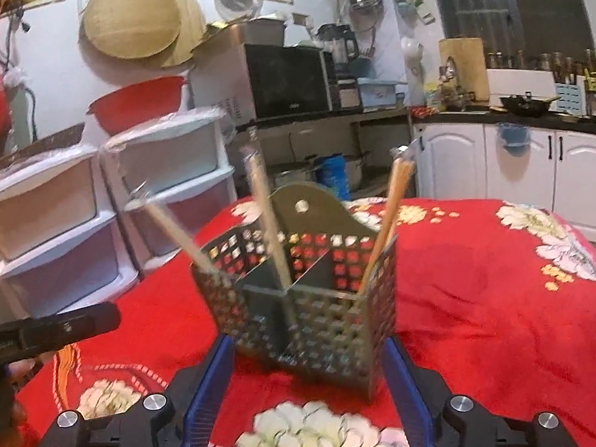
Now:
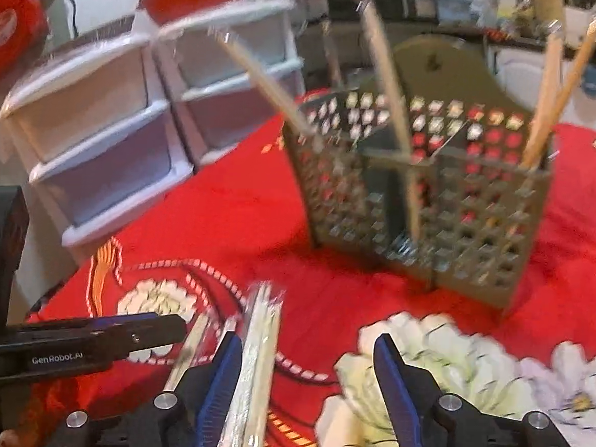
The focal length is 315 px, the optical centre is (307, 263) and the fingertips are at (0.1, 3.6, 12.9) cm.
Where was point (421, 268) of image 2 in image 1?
[303, 367]
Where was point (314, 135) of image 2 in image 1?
[213, 273]
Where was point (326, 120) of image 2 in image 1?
[227, 253]
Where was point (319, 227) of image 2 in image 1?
[229, 337]
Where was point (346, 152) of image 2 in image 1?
[235, 285]
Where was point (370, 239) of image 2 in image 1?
[263, 347]
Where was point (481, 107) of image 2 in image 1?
[339, 237]
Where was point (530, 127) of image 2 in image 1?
[372, 251]
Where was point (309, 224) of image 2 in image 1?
[221, 335]
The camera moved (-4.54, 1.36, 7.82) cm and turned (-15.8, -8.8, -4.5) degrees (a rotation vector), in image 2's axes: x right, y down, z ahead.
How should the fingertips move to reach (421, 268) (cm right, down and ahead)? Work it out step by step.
In image 1: (303, 367)
Lens distortion: too large to triangulate
Depth by eye ≈ 21.3 cm
Right of the camera ≈ 8.1 cm
Down from the camera ≈ 0.3 cm
From the fingertips = (right, down, depth) - fingertips = (8.1, 0.3, 21.3) - (0.1, 3.6, 12.9) = (8.0, -3.3, 8.4) cm
Is that point where the fingertips would close? no
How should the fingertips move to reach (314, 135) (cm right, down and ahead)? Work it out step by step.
In image 1: (213, 273)
Lens distortion: too large to triangulate
Depth by eye ≈ 19.9 cm
Right of the camera ≈ 0.5 cm
Down from the camera ≈ -8.6 cm
From the fingertips = (right, down, depth) - fingertips = (0.5, -8.6, 19.9) - (0.1, 3.6, 12.9) = (0.4, -12.2, 7.0) cm
Is that point where the fingertips would close? no
